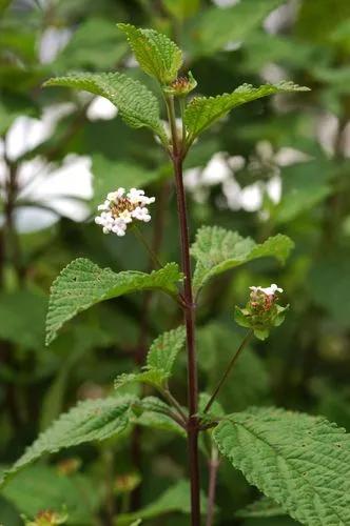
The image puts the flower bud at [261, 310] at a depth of 447 mm.
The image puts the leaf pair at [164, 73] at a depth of 452 mm.
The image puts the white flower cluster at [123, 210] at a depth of 453 mm.
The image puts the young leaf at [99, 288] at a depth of 441 mm.
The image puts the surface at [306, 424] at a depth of 462 mm.
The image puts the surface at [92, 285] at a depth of 443 mm.
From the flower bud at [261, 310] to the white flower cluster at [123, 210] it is 55 mm.
